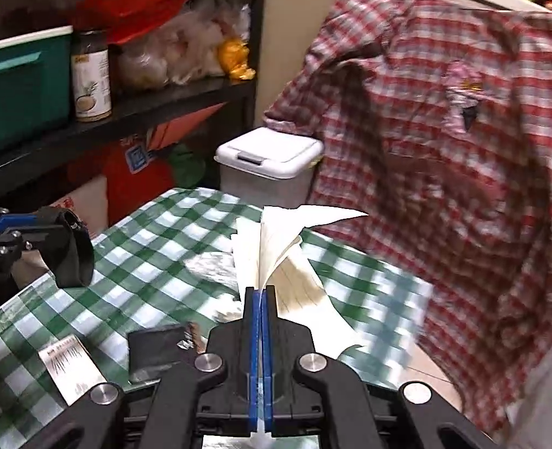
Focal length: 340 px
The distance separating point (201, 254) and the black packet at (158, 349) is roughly 161mm.
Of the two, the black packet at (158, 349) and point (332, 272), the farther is point (332, 272).
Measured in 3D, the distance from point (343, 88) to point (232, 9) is 370mm.
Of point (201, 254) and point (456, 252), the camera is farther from point (456, 252).
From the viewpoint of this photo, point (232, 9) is 752mm away.
